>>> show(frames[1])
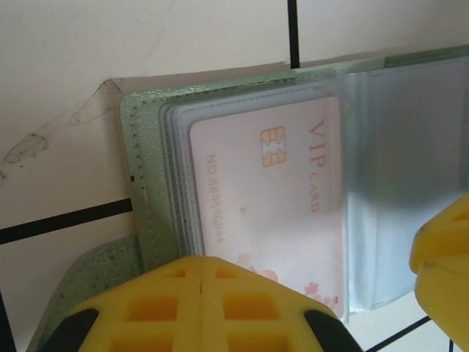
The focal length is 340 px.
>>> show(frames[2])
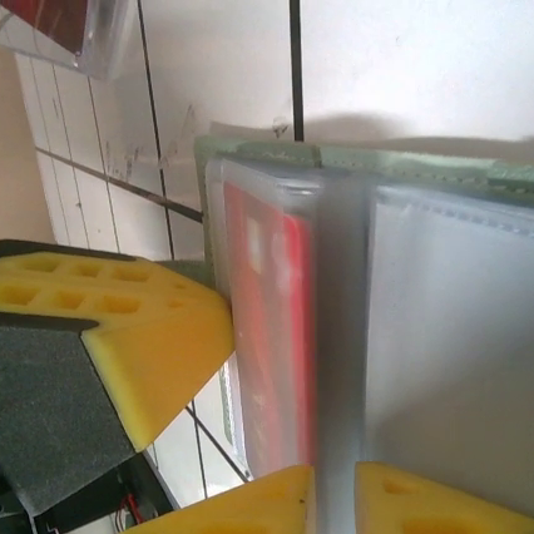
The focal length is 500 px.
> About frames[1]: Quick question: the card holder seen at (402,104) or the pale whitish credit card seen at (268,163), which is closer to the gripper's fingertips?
pale whitish credit card
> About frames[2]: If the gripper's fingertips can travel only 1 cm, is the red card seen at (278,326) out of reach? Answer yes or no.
yes
